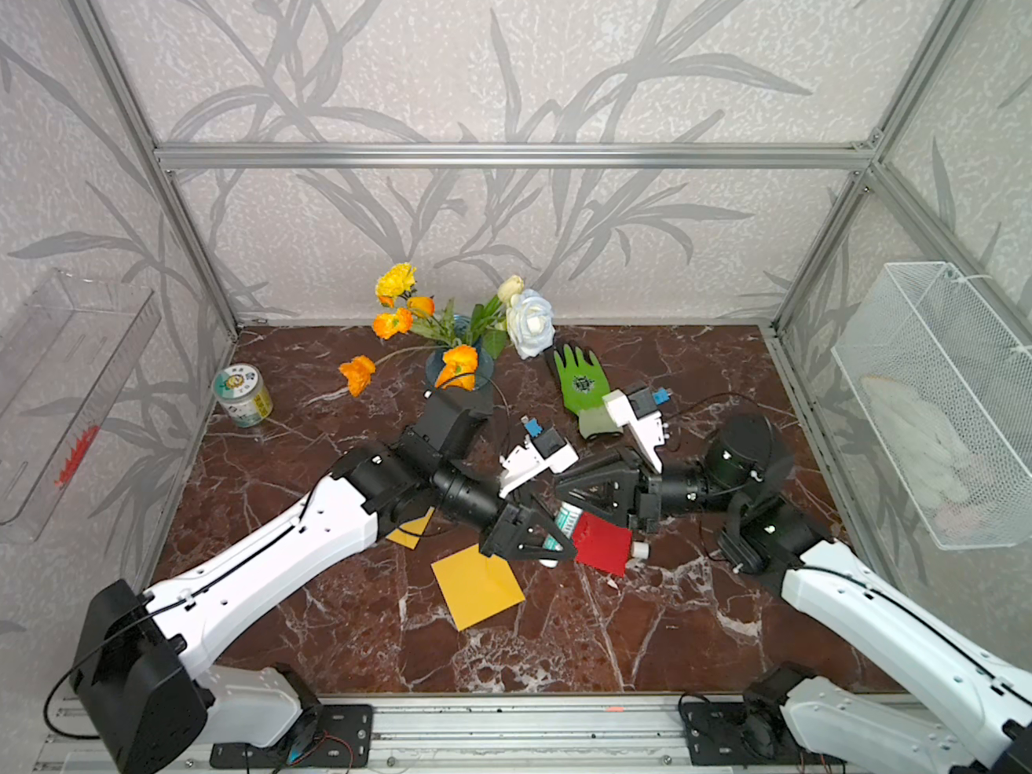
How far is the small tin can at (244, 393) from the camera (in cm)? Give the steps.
Edges: (224, 366), (263, 420)
Physical span ≈ 11.9 cm
Span in pixels = √((263 − 224)² + (420 − 366)²) = 67 px
Focal length ≈ 580 px
Depth = focal length × physical span ÷ span in pixels = 580 × 11.9 ÷ 67 = 103.0 cm
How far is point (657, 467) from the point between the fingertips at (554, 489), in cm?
11.1
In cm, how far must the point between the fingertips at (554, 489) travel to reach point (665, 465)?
11.9
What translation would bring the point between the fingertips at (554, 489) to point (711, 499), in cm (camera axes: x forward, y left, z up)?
-2.6, -15.9, -0.5
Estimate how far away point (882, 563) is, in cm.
94.5
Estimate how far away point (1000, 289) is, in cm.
75.8
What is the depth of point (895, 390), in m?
0.841
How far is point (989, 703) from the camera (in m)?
0.419
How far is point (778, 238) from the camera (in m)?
1.119
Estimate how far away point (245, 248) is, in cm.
112.6
